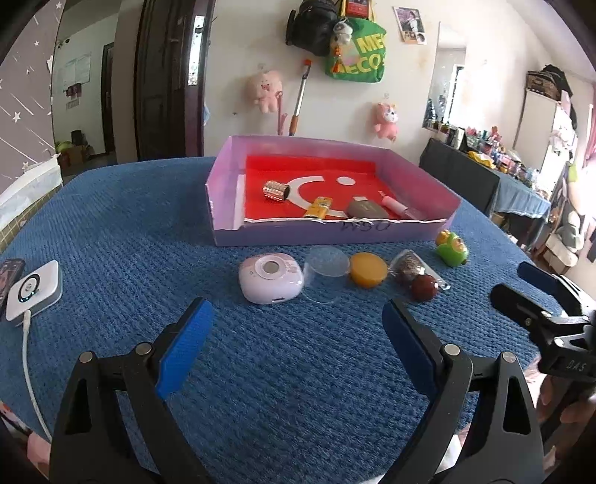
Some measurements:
How far from point (308, 227) is point (352, 360) in cm? No need to be exact. 13 centimetres.
How far from point (418, 140) is point (229, 289) in cm? No need to be exact. 164 centimetres.
How far from point (466, 253) is point (167, 60) in cm? No need to be exact. 94 centimetres.
Quick one: depth of point (466, 253) in cm? No need to be exact. 23 centimetres.
